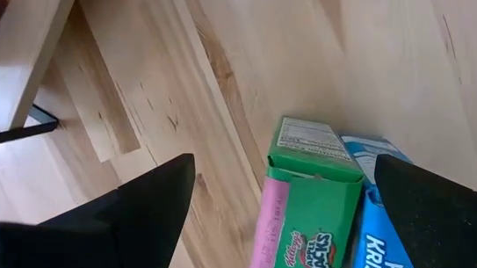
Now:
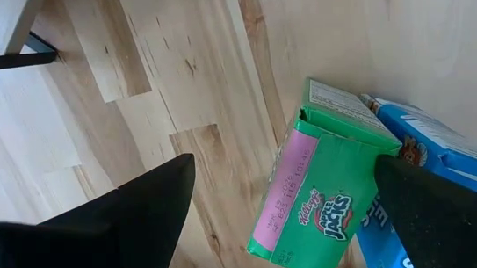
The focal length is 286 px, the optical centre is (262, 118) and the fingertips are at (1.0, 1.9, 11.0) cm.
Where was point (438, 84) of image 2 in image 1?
[407, 115]
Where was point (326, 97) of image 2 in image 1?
[295, 135]
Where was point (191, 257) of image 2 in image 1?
out of view
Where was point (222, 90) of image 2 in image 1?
[203, 141]
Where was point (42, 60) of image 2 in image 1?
[44, 129]
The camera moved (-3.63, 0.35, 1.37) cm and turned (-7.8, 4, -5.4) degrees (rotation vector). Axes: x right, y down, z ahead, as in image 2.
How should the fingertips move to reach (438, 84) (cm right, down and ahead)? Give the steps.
Match in image 1: (407, 115)
Lens distortion: small
Corrected for the turn = (407, 115) rotated by (7.8, -4, 5.4) degrees = (385, 89)
Parallax in x = 385 - 438 = -53 px
Pixels from centre = 385 - 262 = 123 px
Depth = (focal length · move right - pixels from centre · move ahead) / parallax = (286 · (-3.63) - 123 · 1.37) / (-53) = (-1038.18 - 168.51) / (-53) = -1206.69 / (-53) = 22.8 cm
Right of the camera ≈ 14.2 cm
Down from the camera ≈ -2.7 cm
Offset = (right, down, depth) - fingertips = (14.2, -2.7, 22.8) - (1.0, 1.9, 11.0) = (13.2, -4.6, 11.8) cm
Is that point where the fingertips would close? no
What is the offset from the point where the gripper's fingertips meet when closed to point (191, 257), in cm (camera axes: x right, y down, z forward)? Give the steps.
Match in image 1: out of view, so can't triangulate
Depth by eye ≈ 27.6 cm
Right of the camera ≈ -6.9 cm
Down from the camera ≈ 13.6 cm
Offset = (right, down, depth) - fingertips = (-6.9, 13.6, 27.6) - (1.0, 1.9, 11.0) = (-7.9, 11.7, 16.6) cm
Is that point where the fingertips would close? no
